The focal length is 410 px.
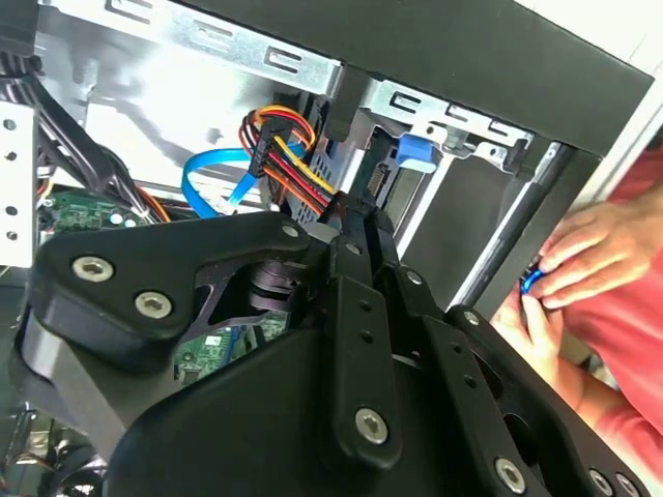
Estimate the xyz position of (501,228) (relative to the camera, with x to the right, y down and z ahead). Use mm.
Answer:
(84, -9, 200)

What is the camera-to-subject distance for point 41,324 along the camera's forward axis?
6.5 centimetres

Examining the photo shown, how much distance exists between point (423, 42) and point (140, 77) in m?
0.21

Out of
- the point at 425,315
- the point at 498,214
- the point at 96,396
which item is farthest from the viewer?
the point at 498,214

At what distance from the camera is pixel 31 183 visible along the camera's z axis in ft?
0.44

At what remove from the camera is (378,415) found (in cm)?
6.5

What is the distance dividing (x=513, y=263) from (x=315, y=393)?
0.17 metres

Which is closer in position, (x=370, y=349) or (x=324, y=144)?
(x=370, y=349)

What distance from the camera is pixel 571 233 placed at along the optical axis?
44.5 centimetres

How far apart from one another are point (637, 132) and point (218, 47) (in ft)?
1.52

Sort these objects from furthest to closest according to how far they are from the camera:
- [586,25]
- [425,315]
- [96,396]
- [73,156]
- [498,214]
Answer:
[586,25]
[498,214]
[73,156]
[425,315]
[96,396]

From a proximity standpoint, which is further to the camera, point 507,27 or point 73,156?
point 73,156

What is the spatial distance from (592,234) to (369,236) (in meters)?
0.39

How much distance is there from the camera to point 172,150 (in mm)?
300

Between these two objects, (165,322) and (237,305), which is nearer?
(165,322)

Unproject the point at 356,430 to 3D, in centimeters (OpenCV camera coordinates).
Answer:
(0.4, 2.7, 6.1)

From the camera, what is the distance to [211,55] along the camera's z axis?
0.12 m

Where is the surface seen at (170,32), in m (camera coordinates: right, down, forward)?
(-0.045, -0.061, 0.116)

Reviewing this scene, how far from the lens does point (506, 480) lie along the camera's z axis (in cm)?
6.3

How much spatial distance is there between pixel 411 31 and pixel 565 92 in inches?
2.83

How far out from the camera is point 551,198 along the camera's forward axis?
0.617 feet

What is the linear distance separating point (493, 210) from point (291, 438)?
0.18 meters

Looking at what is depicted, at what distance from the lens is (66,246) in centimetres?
7.0
